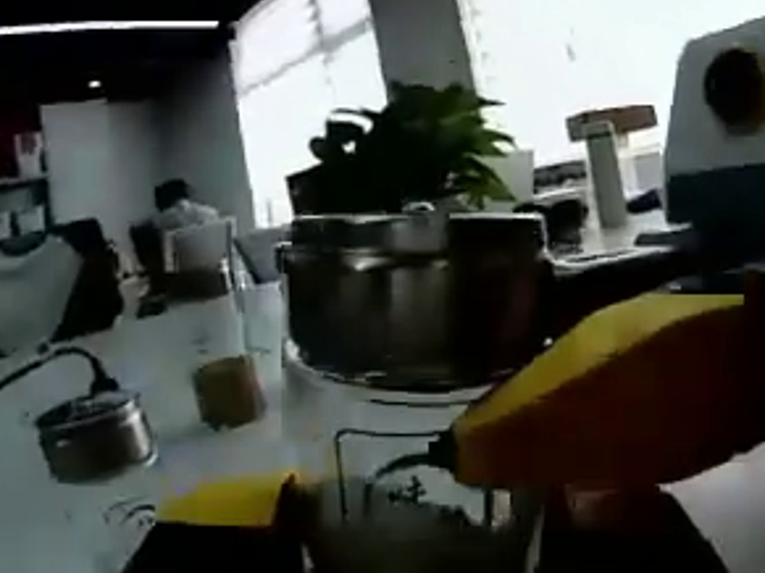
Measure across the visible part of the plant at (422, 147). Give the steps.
Physical size ≈ 37.6 cm
Endpoints: (311, 147), (503, 147)
Size in the image = 503 − 311 = 192 px
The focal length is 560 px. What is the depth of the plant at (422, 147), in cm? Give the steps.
Depth = focal length × physical size / size in the image = 560 × 37.6 / 192 = 109.7 cm
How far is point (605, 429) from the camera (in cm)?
6.4
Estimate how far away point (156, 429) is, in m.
0.383
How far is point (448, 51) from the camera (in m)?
2.829
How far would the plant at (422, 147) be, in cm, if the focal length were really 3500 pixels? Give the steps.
Depth = focal length × physical size / size in the image = 3500 × 37.6 / 192 = 685.4 cm
